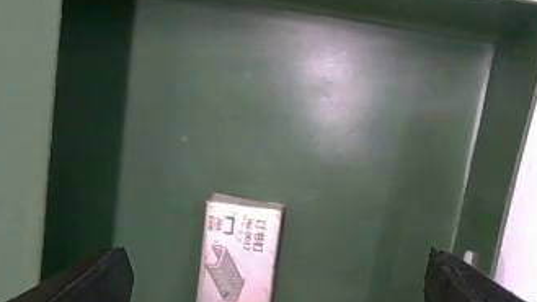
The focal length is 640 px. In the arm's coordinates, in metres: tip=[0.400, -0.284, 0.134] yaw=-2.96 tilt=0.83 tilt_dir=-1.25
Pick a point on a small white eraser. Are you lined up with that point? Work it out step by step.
Small white eraser: pixel (240, 227)
Where the gripper would land if it went straight down: (327, 218)
Offset right in the picture ≈ -0.032 m
Offset up in the picture ≈ -0.002 m
Picture right, in the arm's axes = (cos(yaw), sin(yaw)) = (cos(-2.96), sin(-2.96)) = (-0.984, -0.181)
Picture up, in the arm's axes = (-sin(yaw), cos(yaw)) = (0.181, -0.984)
Move = offset right · picture right + offset up · picture up = -0.032 · (-0.984, -0.181) + (-0.002) · (0.181, -0.984) = (0.031, 0.008) m
Goal = tip + move = (0.400, -0.284) + (0.031, 0.008) = (0.431, -0.276) m
Distance to move = √(0.031² + 0.008²) = 0.032 m
Lined up (within 0.02 m)? 0.032 ≥ 0.02, so no
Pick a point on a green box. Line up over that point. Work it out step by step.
Green box: pixel (361, 102)
Where the gripper would land if it went straight down: (327, 218)
Offset right in the picture ≈ 0.015 m
Offset up in the picture ≈ 0.048 m
Picture right, in the arm's axes = (cos(yaw), sin(yaw)) = (cos(-2.96), sin(-2.96)) = (-0.984, -0.181)
Picture up, in the arm's axes = (-sin(yaw), cos(yaw)) = (0.181, -0.984)
Move = offset right · picture right + offset up · picture up = 0.015 · (-0.984, -0.181) + 0.048 · (0.181, -0.984) = (-0.006, -0.050) m
Goal = tip + move = (0.400, -0.284) + (-0.006, -0.050) = (0.394, -0.334) m
Distance to move = √((-0.006)² + (-0.050)²) = 0.050 m
Lined up already (within 0.02 m)? 0.050 ≥ 0.02, so no
